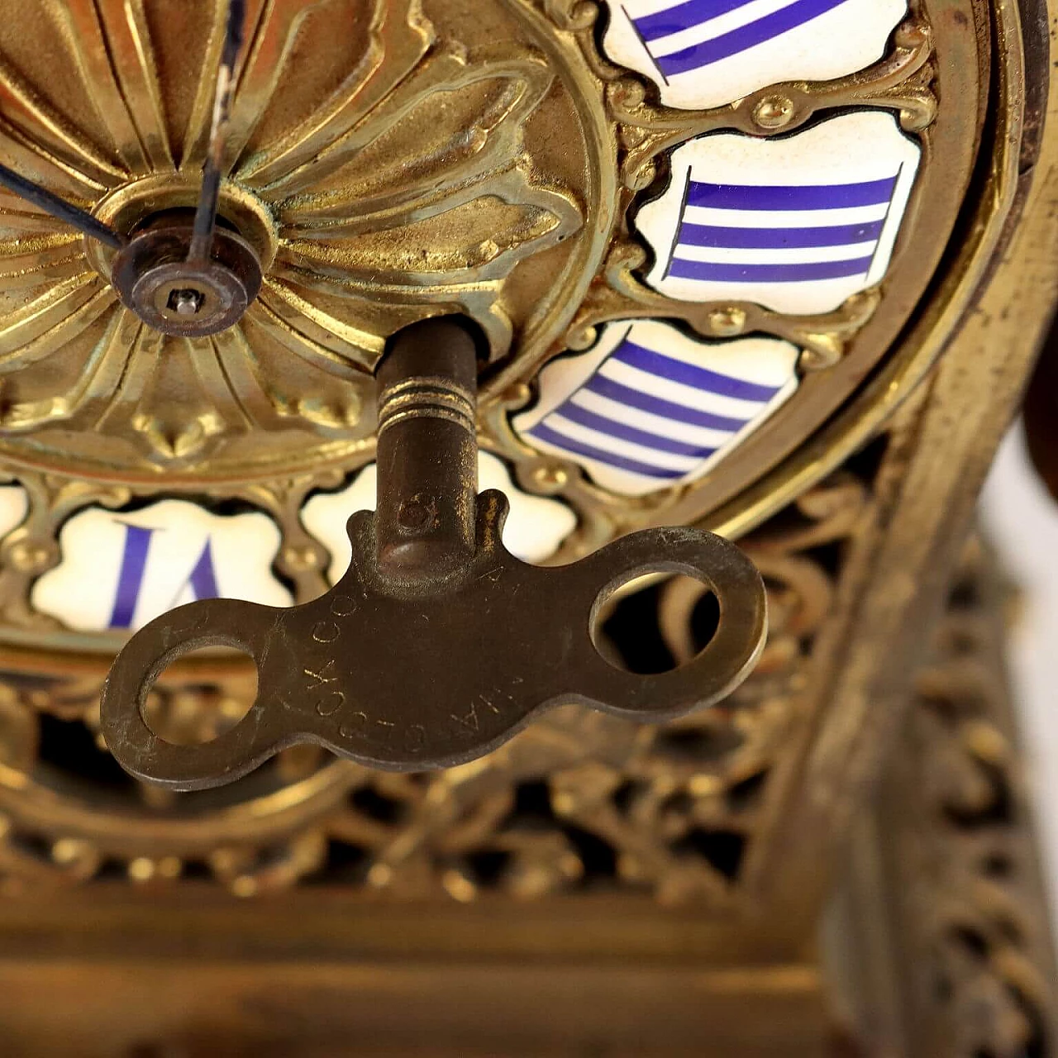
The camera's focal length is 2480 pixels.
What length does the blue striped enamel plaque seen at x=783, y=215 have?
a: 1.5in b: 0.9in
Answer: b
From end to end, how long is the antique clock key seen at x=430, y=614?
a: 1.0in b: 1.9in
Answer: b
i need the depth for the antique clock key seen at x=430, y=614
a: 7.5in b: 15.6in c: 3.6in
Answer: a
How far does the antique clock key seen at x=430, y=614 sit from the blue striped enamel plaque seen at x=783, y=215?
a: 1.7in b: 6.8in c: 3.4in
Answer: a
